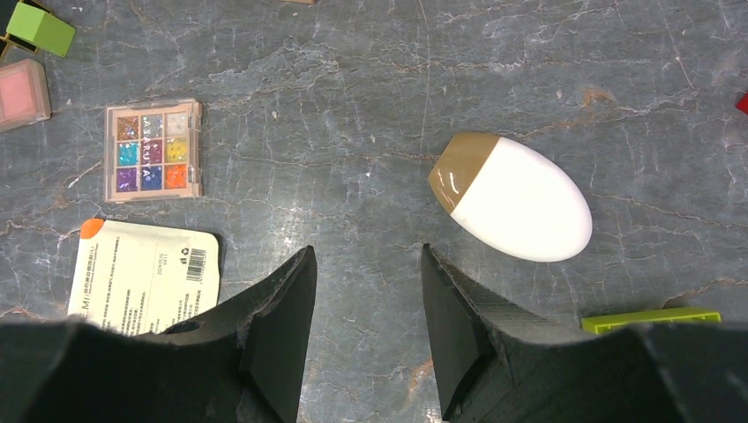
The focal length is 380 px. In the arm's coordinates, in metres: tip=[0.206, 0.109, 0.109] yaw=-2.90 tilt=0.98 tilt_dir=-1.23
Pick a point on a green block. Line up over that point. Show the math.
Green block: at (34, 25)
Going straight down, the gripper lands at: (392, 251)
Gap right in the picture ≈ -0.256 m
Gap up in the picture ≈ 0.162 m
Picture right, in the arm's axes = (cos(yaw), sin(yaw)) = (cos(-2.90), sin(-2.90)) = (-0.971, -0.239)
Picture up, in the arm's axes = (-sin(yaw), cos(yaw)) = (0.239, -0.971)
Move = gap right · picture right + gap up · picture up = -0.256 · (-0.971, -0.239) + 0.162 · (0.239, -0.971) = (0.287, -0.096) m
Target = tip + move = (0.206, 0.109) + (0.287, -0.096) = (0.493, 0.013) m
Distance to move = √(0.287² + (-0.096)²) = 0.303 m
Lined up to begin with (within 0.02 m)? 0.303 ≥ 0.02, so no
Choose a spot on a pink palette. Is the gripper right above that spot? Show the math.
Pink palette: at (24, 97)
Going straight down, the gripper lands at: (392, 251)
Gap right in the picture ≈ -0.280 m
Gap up in the picture ≈ 0.116 m
Picture right, in the arm's axes = (cos(yaw), sin(yaw)) = (cos(-2.90), sin(-2.90)) = (-0.971, -0.239)
Picture up, in the arm's axes = (-sin(yaw), cos(yaw)) = (0.239, -0.971)
Move = gap right · picture right + gap up · picture up = -0.280 · (-0.971, -0.239) + 0.116 · (0.239, -0.971) = (0.300, -0.046) m
Target = tip + move = (0.206, 0.109) + (0.300, -0.046) = (0.506, 0.063) m
Distance to move = √(0.300² + (-0.046)²) = 0.304 m
Lined up (within 0.02 m)? 0.304 ≥ 0.02, so no
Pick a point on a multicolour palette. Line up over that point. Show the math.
Multicolour palette: at (152, 169)
Going straight down, the gripper lands at: (392, 251)
Gap right in the picture ≈ -0.173 m
Gap up in the picture ≈ 0.059 m
Picture right, in the arm's axes = (cos(yaw), sin(yaw)) = (cos(-2.90), sin(-2.90)) = (-0.971, -0.239)
Picture up, in the arm's axes = (-sin(yaw), cos(yaw)) = (0.239, -0.971)
Move = gap right · picture right + gap up · picture up = -0.173 · (-0.971, -0.239) + 0.059 · (0.239, -0.971) = (0.182, -0.016) m
Target = tip + move = (0.206, 0.109) + (0.182, -0.016) = (0.388, 0.093) m
Distance to move = √(0.182² + (-0.016)²) = 0.183 m
Lined up to begin with (within 0.02 m)? 0.183 ≥ 0.02, so no
